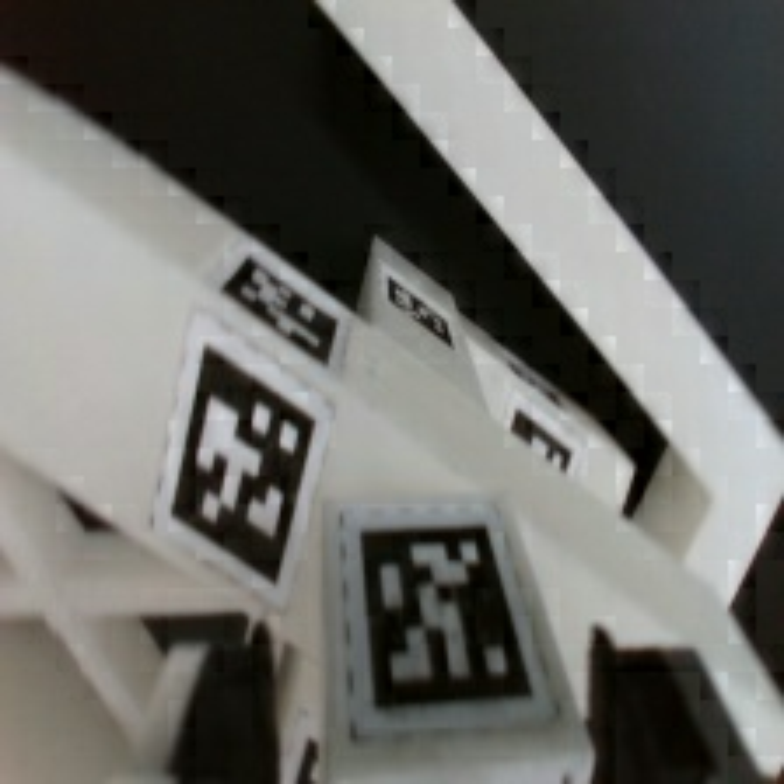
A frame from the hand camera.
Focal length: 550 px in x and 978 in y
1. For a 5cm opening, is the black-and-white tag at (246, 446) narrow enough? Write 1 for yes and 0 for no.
1
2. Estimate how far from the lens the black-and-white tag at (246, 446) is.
I'd say 10cm.
